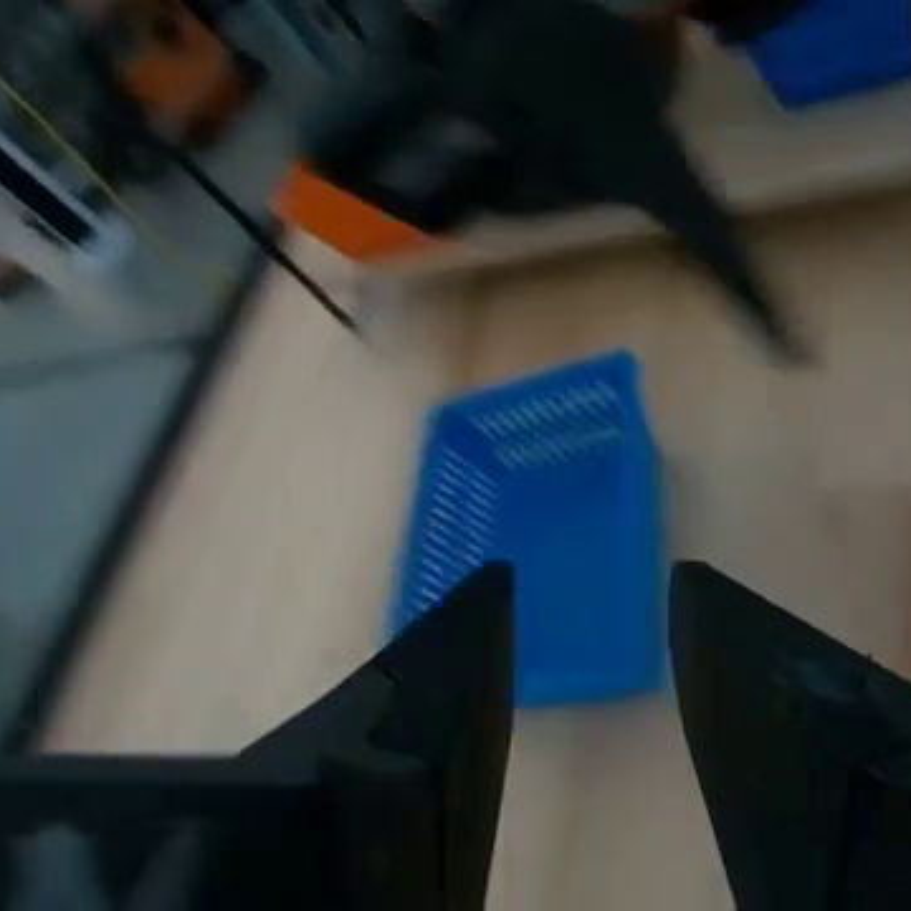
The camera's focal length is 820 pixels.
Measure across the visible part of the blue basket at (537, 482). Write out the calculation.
Real size: about 14.9 cm
Opposite edges: (513, 382), (534, 705)
Size in pixels = sqrt((534 - 513)^2 + (705 - 382)^2) = 324 px
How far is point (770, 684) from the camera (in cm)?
7.3
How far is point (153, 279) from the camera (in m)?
3.046
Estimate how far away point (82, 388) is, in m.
2.846
